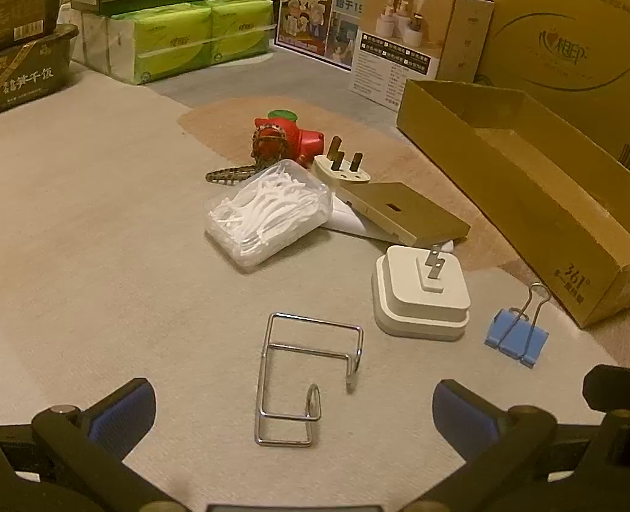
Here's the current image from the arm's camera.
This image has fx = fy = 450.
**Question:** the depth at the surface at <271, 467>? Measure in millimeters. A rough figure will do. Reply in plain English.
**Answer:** From the viewpoint of this photo, the surface at <271, 467> is 213 mm away.

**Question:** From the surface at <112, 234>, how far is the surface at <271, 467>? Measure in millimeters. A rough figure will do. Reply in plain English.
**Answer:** The distance of the surface at <112, 234> from the surface at <271, 467> is about 216 mm.

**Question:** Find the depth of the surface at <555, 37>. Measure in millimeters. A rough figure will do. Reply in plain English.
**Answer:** The depth at the surface at <555, 37> is 506 mm.

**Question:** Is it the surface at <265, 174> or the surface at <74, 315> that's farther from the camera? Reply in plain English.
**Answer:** Given the surface at <265, 174> and the surface at <74, 315>, the farther one from the lens is the surface at <265, 174>.

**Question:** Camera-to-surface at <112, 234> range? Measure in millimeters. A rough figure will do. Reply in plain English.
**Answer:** The surface at <112, 234> appears at a camera distance of 325 mm.

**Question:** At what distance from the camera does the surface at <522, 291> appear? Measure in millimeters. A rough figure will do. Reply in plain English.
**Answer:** From the viewpoint of this photo, the surface at <522, 291> is 348 mm away.

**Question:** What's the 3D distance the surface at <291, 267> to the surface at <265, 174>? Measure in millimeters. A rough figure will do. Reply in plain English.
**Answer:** From the surface at <291, 267> to the surface at <265, 174> it is 77 mm.

